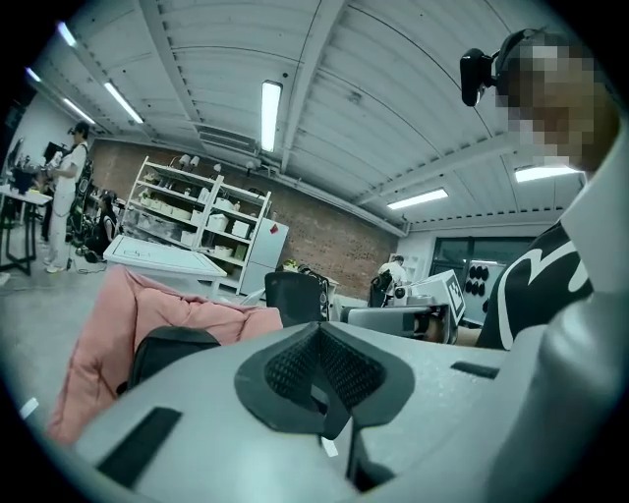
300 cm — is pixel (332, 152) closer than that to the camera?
Yes.
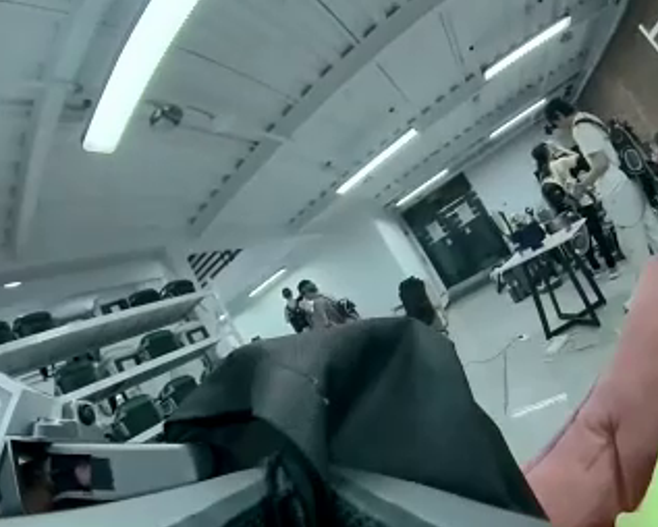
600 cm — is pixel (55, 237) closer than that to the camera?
Yes.
